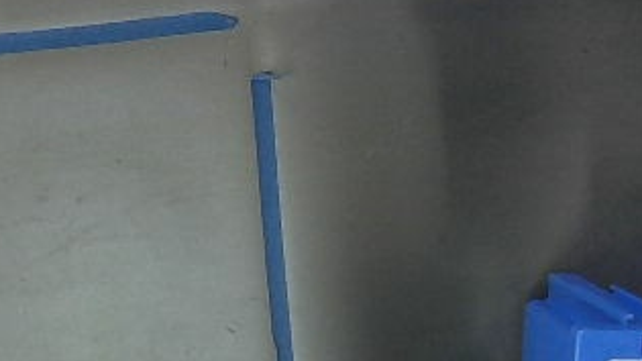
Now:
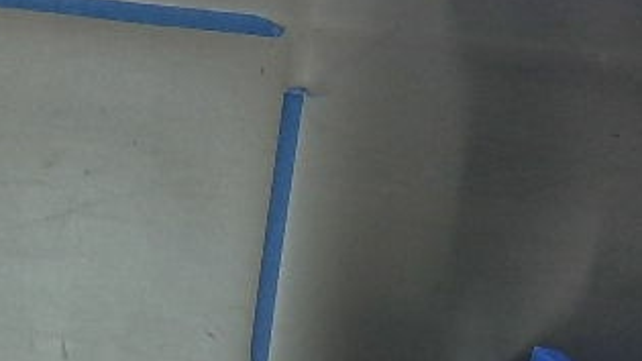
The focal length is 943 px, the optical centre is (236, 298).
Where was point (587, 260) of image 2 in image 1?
[584, 178]
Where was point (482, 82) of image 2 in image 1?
[441, 27]
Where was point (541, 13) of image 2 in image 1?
out of view
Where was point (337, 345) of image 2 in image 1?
[356, 314]
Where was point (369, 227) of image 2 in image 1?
[363, 193]
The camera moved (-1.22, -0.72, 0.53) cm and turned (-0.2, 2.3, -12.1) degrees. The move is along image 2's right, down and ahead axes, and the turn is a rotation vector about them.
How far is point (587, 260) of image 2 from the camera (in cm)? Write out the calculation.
In image 1: (584, 178)
Lens distortion: small
With the camera's turn undone = (584, 178) rotated by (0.2, -2.3, 12.1) degrees = (559, 247)
Parallax in x = 559 - 587 = -28 px
Pixels from centre = 559 - 236 = 323 px
Depth = (focal length · move right - pixels from centre · move ahead) / parallax = (943 · (-1.22) - 323 · 0.53) / (-28) = (-1150.46 - 171.19) / (-28) = -1321.65 / (-28) = 47.2 cm
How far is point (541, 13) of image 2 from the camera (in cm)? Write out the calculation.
In image 1: out of view, so can't triangulate
Estimated depth ≈ 45.7 cm
